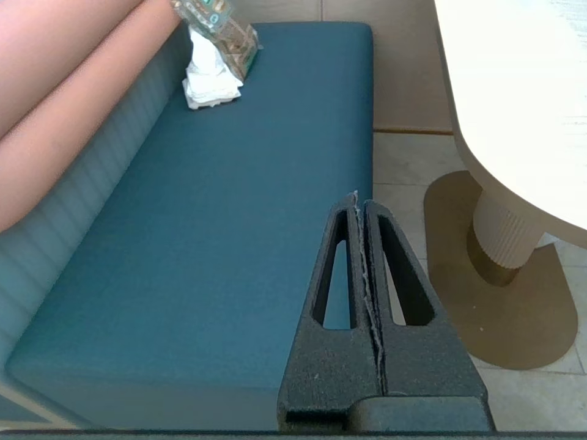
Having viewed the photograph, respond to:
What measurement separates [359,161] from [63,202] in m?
0.572

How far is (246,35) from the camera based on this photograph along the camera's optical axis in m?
1.133

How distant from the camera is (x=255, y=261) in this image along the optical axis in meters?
0.683

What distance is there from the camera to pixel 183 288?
2.172 feet

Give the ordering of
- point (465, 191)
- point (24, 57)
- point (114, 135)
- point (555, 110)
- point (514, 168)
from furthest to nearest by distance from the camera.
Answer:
point (465, 191) → point (114, 135) → point (24, 57) → point (555, 110) → point (514, 168)

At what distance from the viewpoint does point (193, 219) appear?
0.762 meters

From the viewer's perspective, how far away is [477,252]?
1.113 metres

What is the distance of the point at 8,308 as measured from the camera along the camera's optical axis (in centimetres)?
64.5

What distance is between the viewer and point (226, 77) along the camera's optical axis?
1.049 metres

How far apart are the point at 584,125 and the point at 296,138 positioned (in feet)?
1.979

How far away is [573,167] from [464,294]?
830mm

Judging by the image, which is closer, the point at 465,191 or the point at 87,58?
the point at 87,58

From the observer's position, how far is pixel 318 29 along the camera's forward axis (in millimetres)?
1303

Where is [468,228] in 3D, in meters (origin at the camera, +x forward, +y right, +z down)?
(1.249, 0.566, 0.025)

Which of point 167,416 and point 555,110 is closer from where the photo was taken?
point 555,110

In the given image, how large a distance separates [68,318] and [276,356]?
1.121 feet

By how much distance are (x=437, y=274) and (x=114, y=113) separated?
0.938 m

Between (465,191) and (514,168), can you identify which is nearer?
(514,168)

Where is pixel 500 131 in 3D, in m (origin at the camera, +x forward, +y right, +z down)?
(0.392, 0.211, -0.091)

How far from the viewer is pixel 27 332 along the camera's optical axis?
64.6cm

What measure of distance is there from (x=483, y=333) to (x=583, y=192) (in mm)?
810

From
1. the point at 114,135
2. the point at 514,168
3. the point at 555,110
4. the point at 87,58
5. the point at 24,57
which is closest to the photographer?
the point at 514,168

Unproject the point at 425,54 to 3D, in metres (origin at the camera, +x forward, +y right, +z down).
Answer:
(1.441, 0.490, -0.616)
